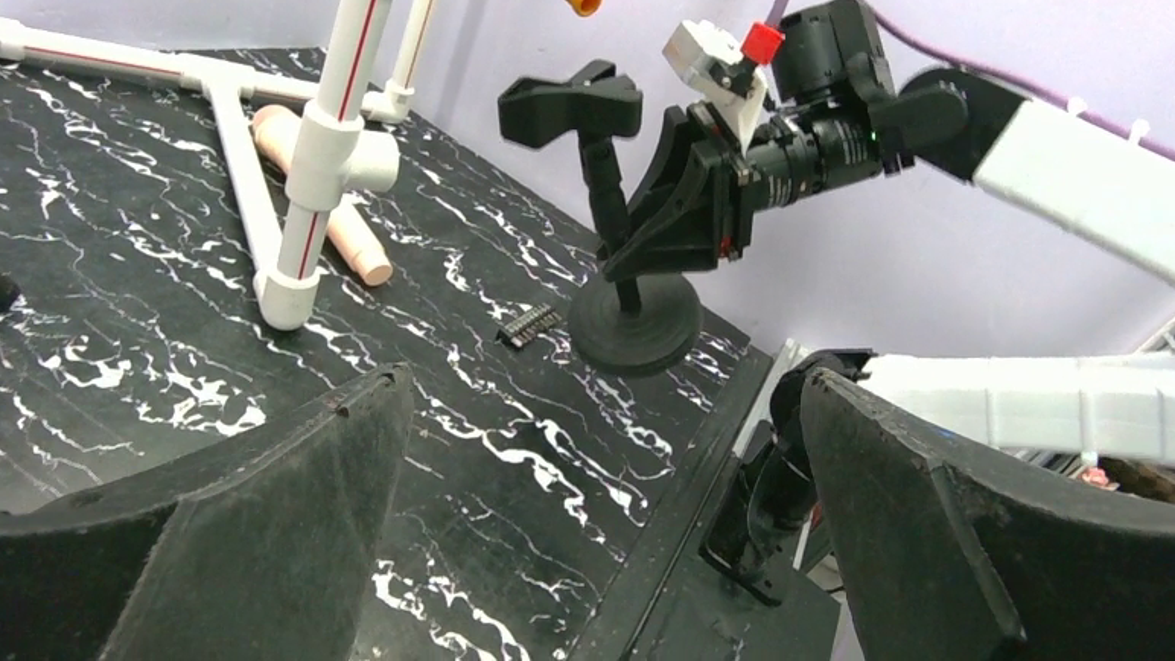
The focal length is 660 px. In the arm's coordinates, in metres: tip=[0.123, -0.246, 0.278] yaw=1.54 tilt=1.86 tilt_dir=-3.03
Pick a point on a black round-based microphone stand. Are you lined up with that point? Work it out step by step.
Black round-based microphone stand: at (636, 323)
Where the gripper would land if lowered vertically: below the picture
Gap right in the picture ≈ 0.101 m
Gap up in the picture ≈ 0.313 m
Picture right, in the arm's axes = (cos(yaw), sin(yaw)) = (cos(1.54), sin(1.54)) = (0.031, 1.000)
Picture up, in the arm's axes = (-sin(yaw), cos(yaw)) = (-1.000, 0.031)
Move = gap right × picture right + gap up × picture up = 0.101 × (0.031, 1.000) + 0.313 × (-1.000, 0.031) = (-0.310, 0.111) m
Goal = tip + move = (0.123, -0.246) + (-0.310, 0.111) = (-0.187, -0.135) m
Length of the move = √((-0.310)² + 0.111²) = 0.329 m
Lined up (within 0.02 m)? 0.329 ≥ 0.02, so no
